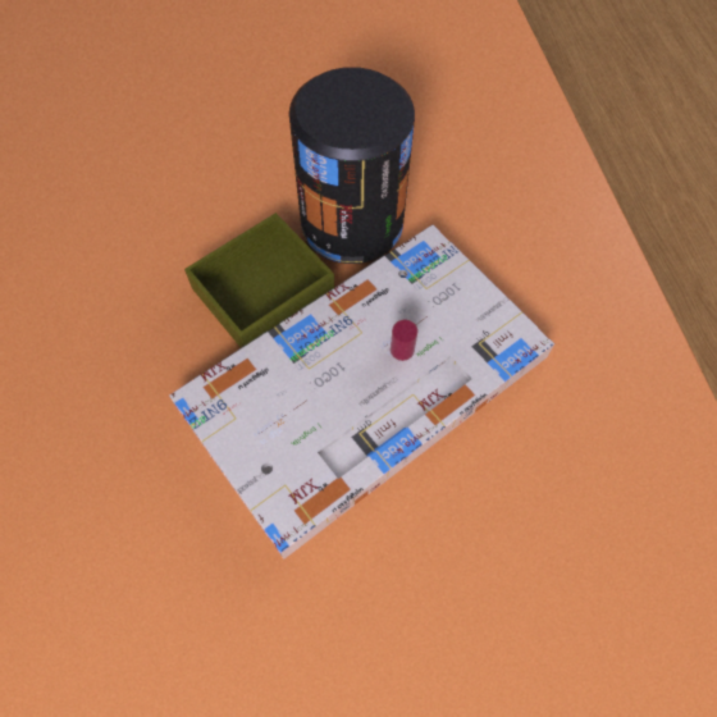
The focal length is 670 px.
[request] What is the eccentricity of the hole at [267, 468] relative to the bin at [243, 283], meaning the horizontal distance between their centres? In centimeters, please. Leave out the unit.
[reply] 13.3
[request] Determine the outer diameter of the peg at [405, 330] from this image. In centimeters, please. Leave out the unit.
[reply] 1.5
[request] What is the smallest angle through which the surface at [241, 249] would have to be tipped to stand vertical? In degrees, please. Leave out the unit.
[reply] 0
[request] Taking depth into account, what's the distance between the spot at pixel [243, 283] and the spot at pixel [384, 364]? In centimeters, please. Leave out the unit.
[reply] 11.9
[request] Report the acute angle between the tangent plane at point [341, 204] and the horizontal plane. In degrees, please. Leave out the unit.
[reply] 90
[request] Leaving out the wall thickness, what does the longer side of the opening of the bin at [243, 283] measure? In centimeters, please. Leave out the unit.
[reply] 6.9
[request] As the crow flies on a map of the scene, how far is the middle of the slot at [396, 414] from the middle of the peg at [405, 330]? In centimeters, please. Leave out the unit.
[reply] 4.4
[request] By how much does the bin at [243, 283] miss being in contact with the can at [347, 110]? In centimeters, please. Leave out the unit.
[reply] 0.9
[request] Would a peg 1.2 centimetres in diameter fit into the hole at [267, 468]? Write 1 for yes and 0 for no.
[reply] 0
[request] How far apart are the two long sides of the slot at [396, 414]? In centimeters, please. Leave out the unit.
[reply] 2.0
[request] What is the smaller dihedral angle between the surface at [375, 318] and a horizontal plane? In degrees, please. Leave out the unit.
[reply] 0
